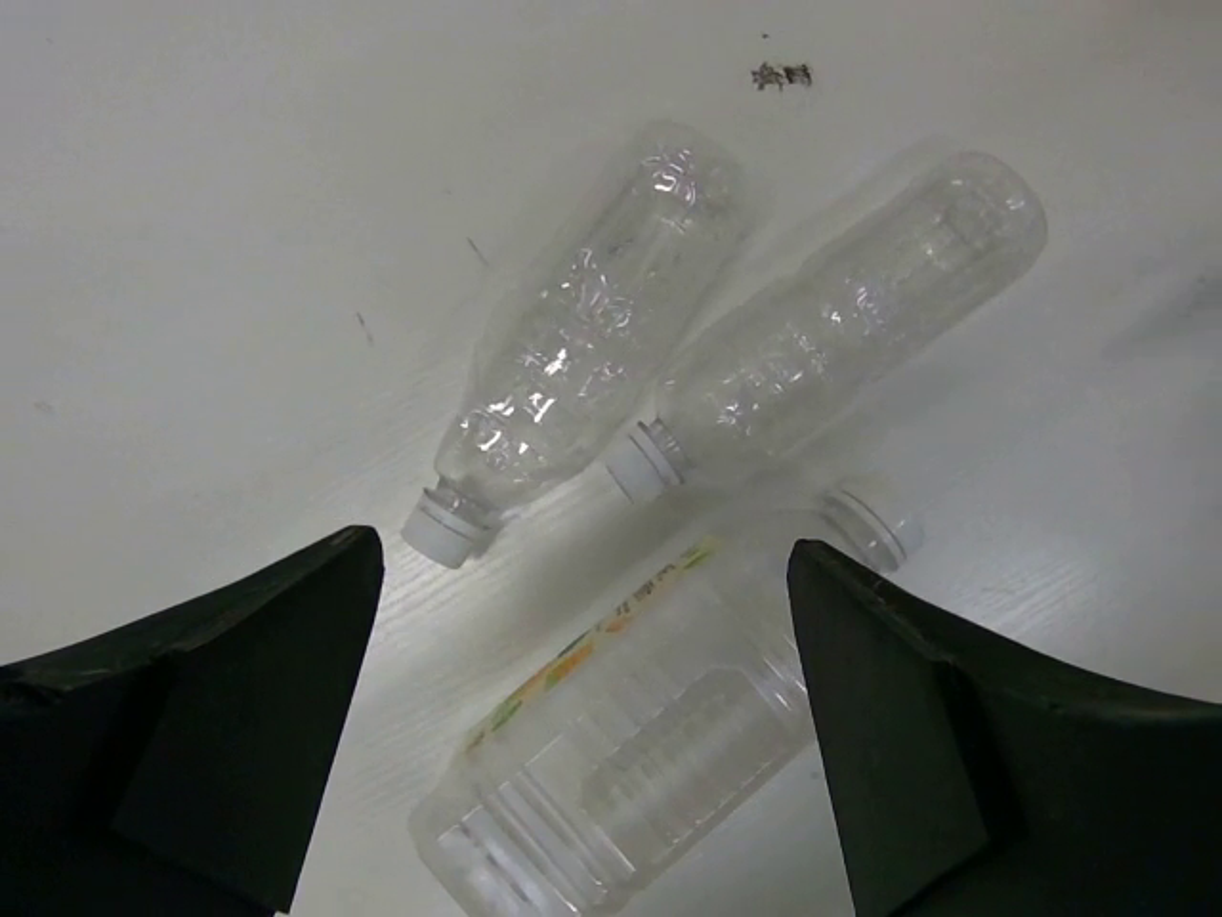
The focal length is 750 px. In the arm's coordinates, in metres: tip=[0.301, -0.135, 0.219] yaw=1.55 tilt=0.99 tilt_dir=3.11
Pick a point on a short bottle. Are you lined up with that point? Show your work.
Short bottle: pixel (673, 707)
Spot straight below the gripper: (588, 548)
Offset right in the image ≈ 0.031 m
Offset up in the image ≈ -0.057 m
Image right, in the arm's axes = (cos(yaw), sin(yaw)) = (cos(1.55), sin(1.55)) = (0.021, 1.000)
Image up, in the arm's axes = (-sin(yaw), cos(yaw)) = (-1.000, 0.021)
Move = offset right * image right + offset up * image up = 0.031 * (0.021, 1.000) + (-0.057) * (-1.000, 0.021) = (0.058, 0.030) m
Target = tip + move = (0.301, -0.135) + (0.058, 0.030) = (0.359, -0.105) m
Distance to move = sqrt(0.058^2 + 0.030^2) = 0.065 m
Lined up (within 0.02 m)? 0.065 >= 0.02, so no
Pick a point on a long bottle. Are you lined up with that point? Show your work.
Long bottle: pixel (783, 363)
Spot straight below the gripper: (588, 548)
Offset right in the image ≈ 0.091 m
Offset up in the image ≈ 0.089 m
Image right, in the arm's axes = (cos(yaw), sin(yaw)) = (cos(1.55), sin(1.55)) = (0.021, 1.000)
Image up, in the arm's axes = (-sin(yaw), cos(yaw)) = (-1.000, 0.021)
Move = offset right * image right + offset up * image up = 0.091 * (0.021, 1.000) + 0.089 * (-1.000, 0.021) = (-0.087, 0.093) m
Target = tip + move = (0.301, -0.135) + (-0.087, 0.093) = (0.214, -0.042) m
Distance to move = sqrt((-0.087)^2 + 0.093^2) = 0.127 m
Lined up (within 0.02 m)? 0.127 >= 0.02, so no
